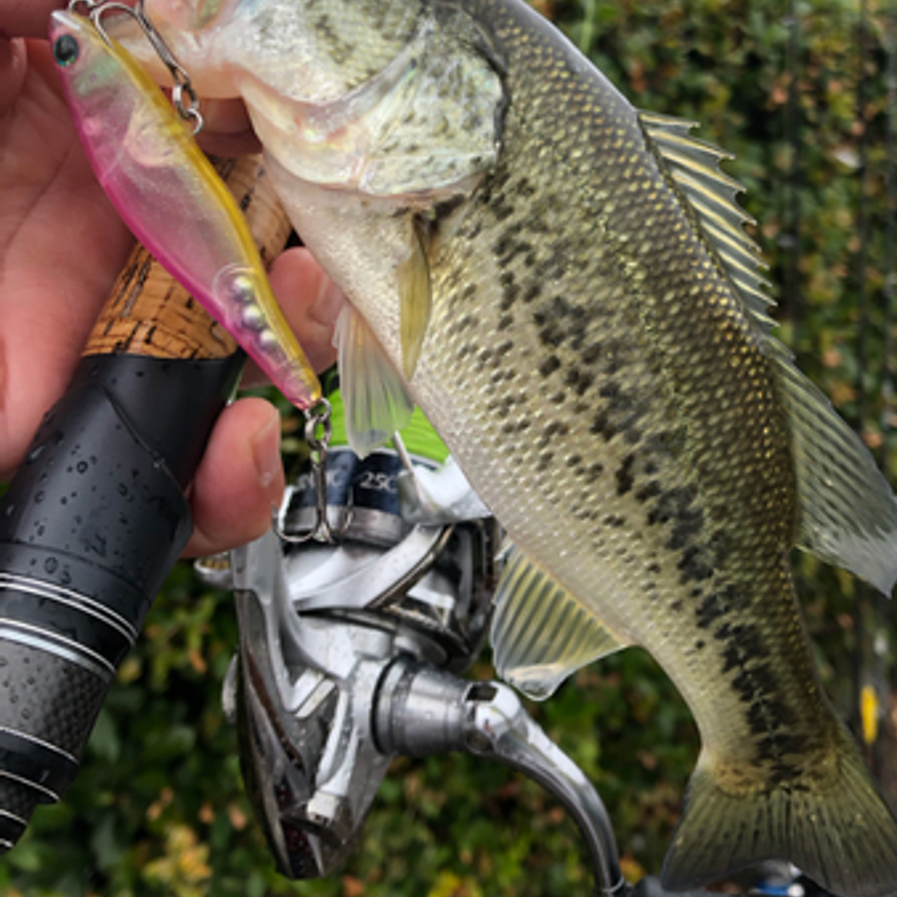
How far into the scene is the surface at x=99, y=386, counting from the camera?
roughly 6.6 inches

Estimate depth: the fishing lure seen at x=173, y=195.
roughly 6.1 inches

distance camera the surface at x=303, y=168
roughly 6.6 inches

